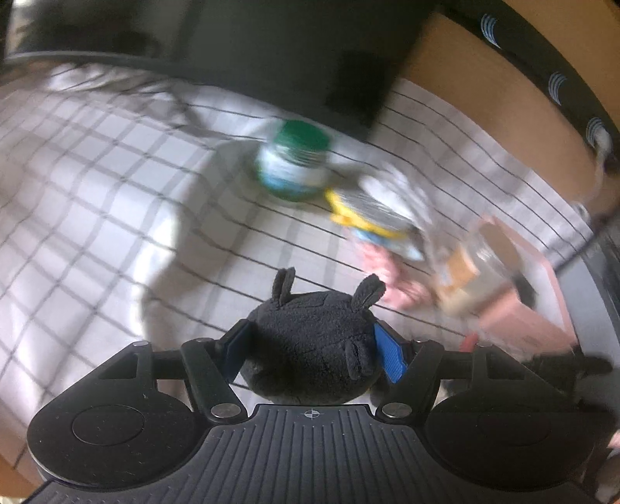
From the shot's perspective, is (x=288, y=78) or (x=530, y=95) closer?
(x=288, y=78)

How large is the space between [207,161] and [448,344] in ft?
1.07

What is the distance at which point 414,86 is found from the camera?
0.34 m

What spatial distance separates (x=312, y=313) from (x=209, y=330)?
0.12 meters

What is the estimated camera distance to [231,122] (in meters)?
0.38

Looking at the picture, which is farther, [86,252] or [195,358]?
[86,252]

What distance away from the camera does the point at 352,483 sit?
4.0cm

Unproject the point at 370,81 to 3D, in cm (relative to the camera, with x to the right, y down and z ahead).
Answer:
(6.6, -19.4, 27.4)

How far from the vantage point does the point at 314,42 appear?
0.25 metres

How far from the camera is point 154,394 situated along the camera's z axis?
60 mm

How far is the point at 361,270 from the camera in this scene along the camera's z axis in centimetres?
31.6

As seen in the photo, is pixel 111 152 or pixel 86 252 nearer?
pixel 86 252

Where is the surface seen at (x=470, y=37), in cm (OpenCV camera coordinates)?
(24.4, -33.5, 29.5)

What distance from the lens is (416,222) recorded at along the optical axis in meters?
0.33

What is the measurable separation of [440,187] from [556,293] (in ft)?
0.99

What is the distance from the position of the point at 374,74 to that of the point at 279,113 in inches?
6.11

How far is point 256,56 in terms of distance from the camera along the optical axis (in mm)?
271
